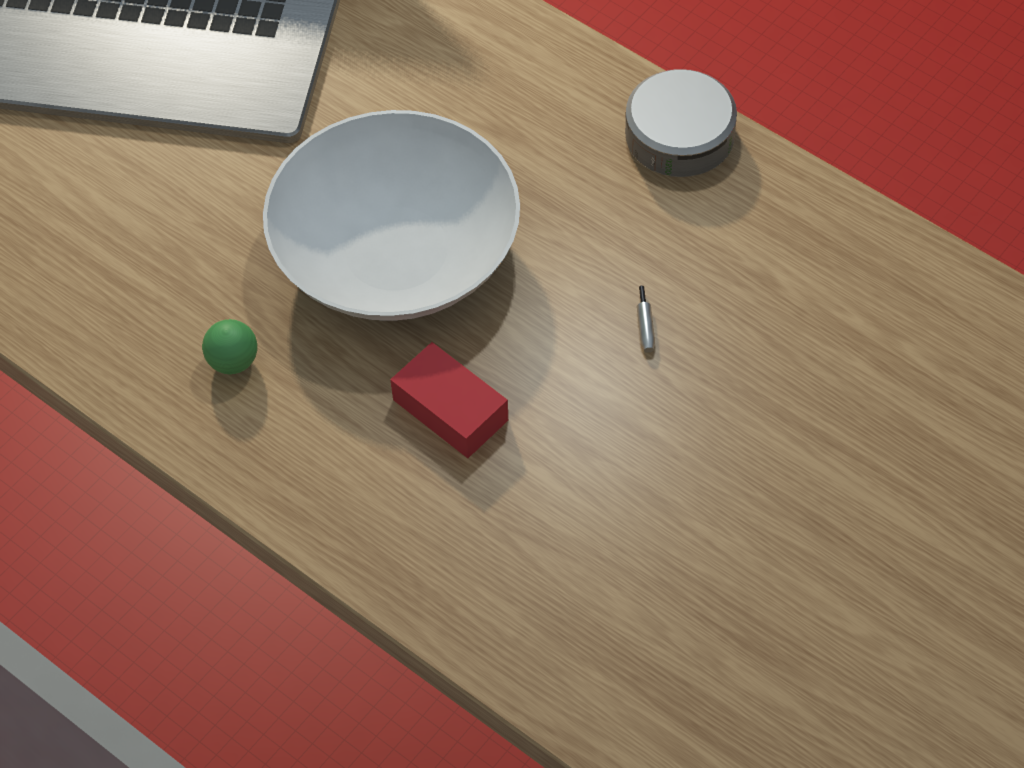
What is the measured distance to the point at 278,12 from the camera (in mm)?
1735

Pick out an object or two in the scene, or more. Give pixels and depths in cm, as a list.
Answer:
- ball (229, 346): 153.2 cm
- bowl (391, 214): 163.3 cm

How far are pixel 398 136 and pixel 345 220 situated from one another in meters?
0.076

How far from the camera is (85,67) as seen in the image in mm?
1710

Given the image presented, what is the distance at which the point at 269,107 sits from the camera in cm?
168.3

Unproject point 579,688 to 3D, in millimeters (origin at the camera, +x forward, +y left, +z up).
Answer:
(1421, -45, -202)

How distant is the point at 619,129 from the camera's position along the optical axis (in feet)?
5.503

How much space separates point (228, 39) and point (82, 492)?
89.9cm

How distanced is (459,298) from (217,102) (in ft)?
0.963

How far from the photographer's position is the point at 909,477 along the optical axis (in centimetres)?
150.2

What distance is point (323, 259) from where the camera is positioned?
1607mm

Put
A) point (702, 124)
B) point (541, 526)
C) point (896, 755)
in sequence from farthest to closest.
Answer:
point (702, 124), point (541, 526), point (896, 755)

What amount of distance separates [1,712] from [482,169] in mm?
534

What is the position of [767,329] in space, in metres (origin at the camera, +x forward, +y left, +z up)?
(1.572, -0.187, 0.040)

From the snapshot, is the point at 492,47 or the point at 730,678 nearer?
the point at 730,678

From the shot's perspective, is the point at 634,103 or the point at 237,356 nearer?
the point at 237,356

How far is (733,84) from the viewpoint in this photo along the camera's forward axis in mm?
2787

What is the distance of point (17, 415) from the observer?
8.331 ft
